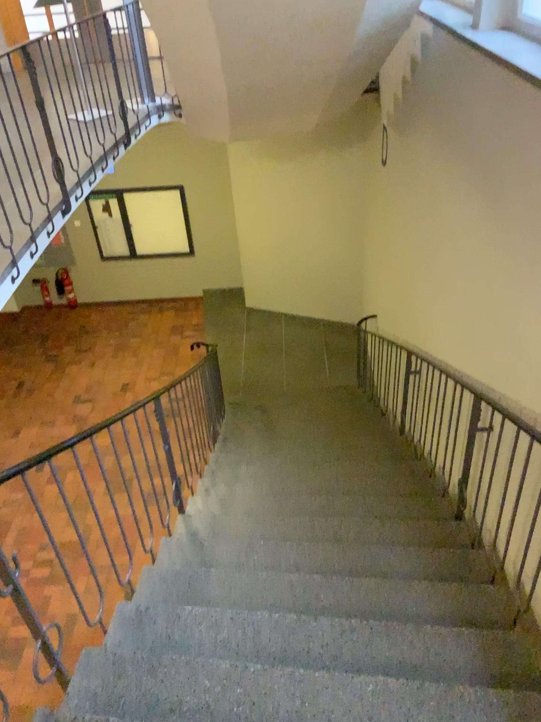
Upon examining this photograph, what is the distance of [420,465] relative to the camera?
436 cm

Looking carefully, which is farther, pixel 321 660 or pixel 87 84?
pixel 87 84

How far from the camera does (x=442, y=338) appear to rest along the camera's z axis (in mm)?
3869

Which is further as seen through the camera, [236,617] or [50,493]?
[236,617]

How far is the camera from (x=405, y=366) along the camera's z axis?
4797mm

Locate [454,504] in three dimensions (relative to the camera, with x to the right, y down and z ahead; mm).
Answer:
(1095, 899, 3531)

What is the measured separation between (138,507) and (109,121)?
330 centimetres

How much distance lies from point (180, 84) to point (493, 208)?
8.00 ft

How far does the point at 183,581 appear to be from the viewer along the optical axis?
8.83 ft

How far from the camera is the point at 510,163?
8.54ft

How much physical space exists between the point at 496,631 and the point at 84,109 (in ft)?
13.2

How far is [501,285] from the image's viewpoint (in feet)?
8.98

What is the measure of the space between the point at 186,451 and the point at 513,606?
223 cm

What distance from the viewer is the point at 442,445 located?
149 inches

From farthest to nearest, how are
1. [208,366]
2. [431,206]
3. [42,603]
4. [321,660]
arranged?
[208,366], [431,206], [321,660], [42,603]

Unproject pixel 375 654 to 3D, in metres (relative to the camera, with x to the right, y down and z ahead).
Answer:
(0.38, 1.09, 2.16)

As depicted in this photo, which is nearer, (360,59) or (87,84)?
(360,59)

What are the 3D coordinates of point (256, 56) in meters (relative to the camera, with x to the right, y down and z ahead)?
(-0.07, -1.71, 3.43)

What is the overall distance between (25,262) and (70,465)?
169cm

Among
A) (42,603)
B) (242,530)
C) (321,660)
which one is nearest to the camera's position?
(42,603)

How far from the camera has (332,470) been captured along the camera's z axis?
14.0ft

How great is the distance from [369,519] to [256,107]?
10.1 feet

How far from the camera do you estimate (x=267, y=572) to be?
108 inches
